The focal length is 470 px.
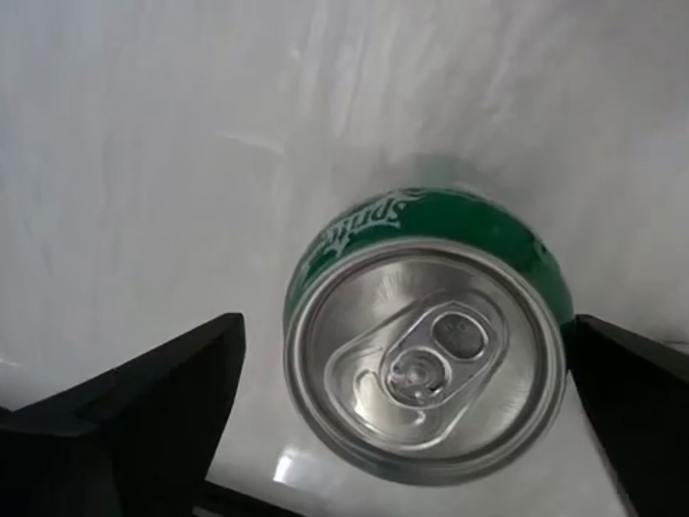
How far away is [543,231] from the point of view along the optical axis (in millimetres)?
197

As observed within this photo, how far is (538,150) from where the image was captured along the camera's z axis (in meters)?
0.188

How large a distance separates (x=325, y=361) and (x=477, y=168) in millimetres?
128

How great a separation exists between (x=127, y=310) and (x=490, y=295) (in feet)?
0.715

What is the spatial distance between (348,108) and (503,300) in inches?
5.34

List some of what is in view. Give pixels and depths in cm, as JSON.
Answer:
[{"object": "green Sprite can", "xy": [425, 345], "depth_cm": 9.3}]

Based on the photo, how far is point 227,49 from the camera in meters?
0.203

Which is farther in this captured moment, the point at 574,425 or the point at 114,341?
the point at 114,341

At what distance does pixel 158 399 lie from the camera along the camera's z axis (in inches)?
2.97

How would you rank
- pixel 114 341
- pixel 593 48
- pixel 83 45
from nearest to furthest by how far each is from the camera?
1. pixel 593 48
2. pixel 83 45
3. pixel 114 341

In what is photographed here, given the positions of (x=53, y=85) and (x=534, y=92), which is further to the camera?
(x=53, y=85)

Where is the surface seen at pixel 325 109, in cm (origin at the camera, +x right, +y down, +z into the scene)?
(-0.8, -6.4, 20.2)

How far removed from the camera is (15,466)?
5.0cm

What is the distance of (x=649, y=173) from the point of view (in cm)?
18.2

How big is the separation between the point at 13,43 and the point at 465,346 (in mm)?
253

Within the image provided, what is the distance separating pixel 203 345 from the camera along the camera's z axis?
0.301ft

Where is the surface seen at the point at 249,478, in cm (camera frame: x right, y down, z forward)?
(-5.5, 12.6, 26.5)

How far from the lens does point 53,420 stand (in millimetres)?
63
